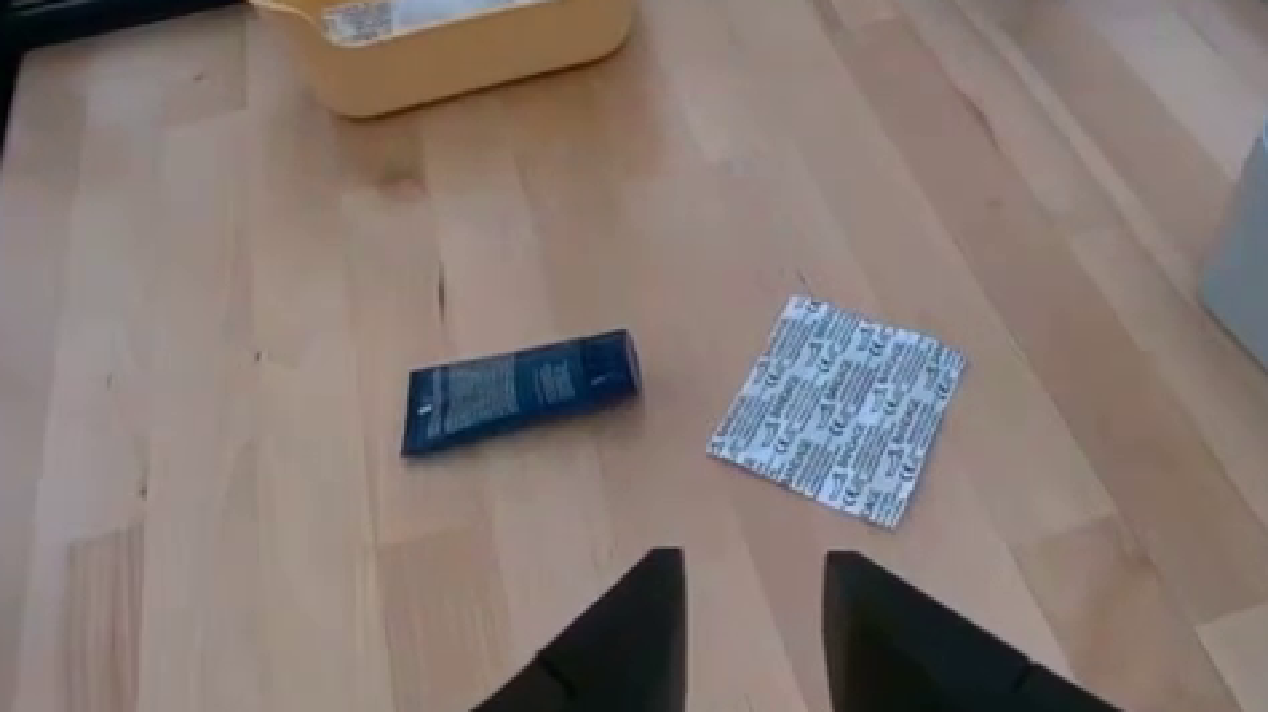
Prompt: Which way do you tap the dark blue tube, right or left in this view, to close the gap between it and the patterned flat sachet at [841, 408]?
Response: right

Prompt: Suppose the image is rotated so its right edge becomes the top edge. Would the dark blue tube be below or above the patterned flat sachet at [841, 408]?
Response: below

